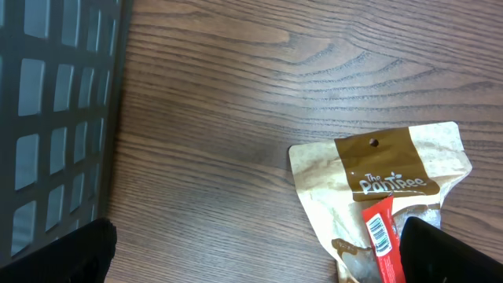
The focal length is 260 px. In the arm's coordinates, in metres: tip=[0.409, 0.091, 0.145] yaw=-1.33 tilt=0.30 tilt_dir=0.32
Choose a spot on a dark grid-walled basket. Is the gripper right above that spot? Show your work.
Dark grid-walled basket: pixel (64, 34)
Going straight down, the gripper lands at: (255, 152)
Error right in the image ≈ -0.103 m
Error up in the image ≈ 0.084 m
Image right, in the arm's axes = (cos(yaw), sin(yaw)) = (cos(-1.33), sin(-1.33)) = (0.238, -0.971)
Image up, in the arm's axes = (-sin(yaw), cos(yaw)) = (0.971, 0.238)
Move = error right × image right + error up × image up = -0.103 × (0.238, -0.971) + 0.084 × (0.971, 0.238) = (0.057, 0.120) m
New position = tip + move = (0.409, 0.091) + (0.057, 0.120) = (0.466, 0.211) m
Length of the move = √(0.057² + 0.120²) = 0.133 m
Lined up (within 0.02 m)? 0.133 ≥ 0.02, so no
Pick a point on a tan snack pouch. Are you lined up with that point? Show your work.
Tan snack pouch: pixel (404, 162)
Going straight down, the gripper lands at: (255, 152)
Error right in the image ≈ 0.134 m
Error up in the image ≈ -0.003 m
Image right, in the arm's axes = (cos(yaw), sin(yaw)) = (cos(-1.33), sin(-1.33)) = (0.238, -0.971)
Image up, in the arm's axes = (-sin(yaw), cos(yaw)) = (0.971, 0.238)
Move = error right × image right + error up × image up = 0.134 × (0.238, -0.971) + (-0.003) × (0.971, 0.238) = (0.029, -0.131) m
New position = tip + move = (0.409, 0.091) + (0.029, -0.131) = (0.438, -0.040) m
Length of the move = √(0.029² + (-0.131)²) = 0.134 m
Lined up (within 0.02 m)? 0.134 ≥ 0.02, so no
